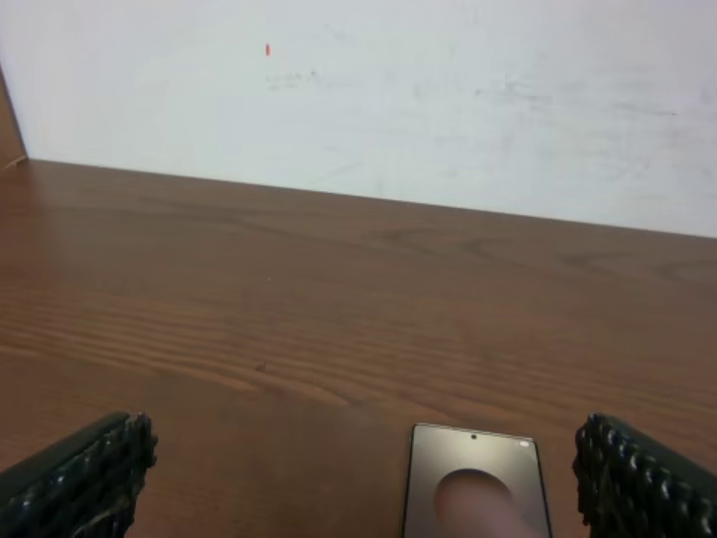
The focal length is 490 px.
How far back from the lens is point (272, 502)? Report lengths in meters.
0.260 meters
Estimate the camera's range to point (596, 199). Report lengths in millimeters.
580 millimeters
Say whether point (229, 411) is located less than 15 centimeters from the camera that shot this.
no
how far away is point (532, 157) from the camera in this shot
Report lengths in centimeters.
56.6 centimeters
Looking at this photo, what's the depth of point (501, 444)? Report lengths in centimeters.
29.1 centimeters
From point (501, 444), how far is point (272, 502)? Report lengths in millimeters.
137 millimeters
